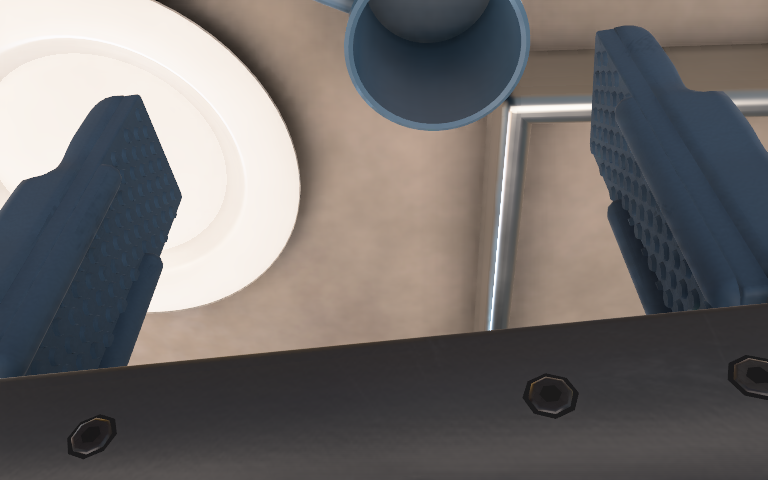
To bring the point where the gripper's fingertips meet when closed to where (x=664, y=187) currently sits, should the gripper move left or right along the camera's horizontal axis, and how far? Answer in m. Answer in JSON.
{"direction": "right", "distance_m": 0.043}

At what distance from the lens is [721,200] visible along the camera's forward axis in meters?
0.093

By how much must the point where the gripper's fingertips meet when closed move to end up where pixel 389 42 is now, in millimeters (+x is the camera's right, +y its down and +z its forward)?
(6, -85, 236)

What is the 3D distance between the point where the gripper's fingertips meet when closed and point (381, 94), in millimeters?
193

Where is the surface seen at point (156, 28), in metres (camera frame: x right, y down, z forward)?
(-0.128, -0.119, 0.388)

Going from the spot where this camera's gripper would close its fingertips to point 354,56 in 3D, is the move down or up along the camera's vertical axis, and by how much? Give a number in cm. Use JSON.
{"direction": "up", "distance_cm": 5.8}

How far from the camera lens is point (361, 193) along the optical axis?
48.1 cm

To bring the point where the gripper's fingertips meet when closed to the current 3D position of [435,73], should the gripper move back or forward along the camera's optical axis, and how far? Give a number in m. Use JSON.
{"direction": "forward", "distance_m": 0.223}

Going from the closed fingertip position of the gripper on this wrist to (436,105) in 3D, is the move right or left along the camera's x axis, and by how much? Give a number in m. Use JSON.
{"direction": "right", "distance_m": 0.029}

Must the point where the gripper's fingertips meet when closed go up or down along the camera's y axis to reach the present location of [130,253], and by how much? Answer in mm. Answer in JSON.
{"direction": "down", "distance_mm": 29}

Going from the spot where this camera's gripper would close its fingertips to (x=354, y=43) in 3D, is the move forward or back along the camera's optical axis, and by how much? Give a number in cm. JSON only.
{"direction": "forward", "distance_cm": 16.9}

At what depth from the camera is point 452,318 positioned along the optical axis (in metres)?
0.561

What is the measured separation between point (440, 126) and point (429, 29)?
9.1 centimetres

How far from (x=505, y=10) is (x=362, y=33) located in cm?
7.3

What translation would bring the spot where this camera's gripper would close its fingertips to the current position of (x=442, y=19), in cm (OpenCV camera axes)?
(3.6, -10.0, 24.3)

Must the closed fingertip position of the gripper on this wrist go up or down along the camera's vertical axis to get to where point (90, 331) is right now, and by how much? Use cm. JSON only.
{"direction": "down", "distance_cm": 4.2}

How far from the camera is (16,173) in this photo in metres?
0.468

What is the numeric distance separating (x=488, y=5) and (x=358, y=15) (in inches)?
4.52

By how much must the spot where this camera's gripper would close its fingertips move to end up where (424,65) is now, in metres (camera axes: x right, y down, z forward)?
(0.025, -0.071, 0.231)

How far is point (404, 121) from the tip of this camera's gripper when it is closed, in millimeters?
187
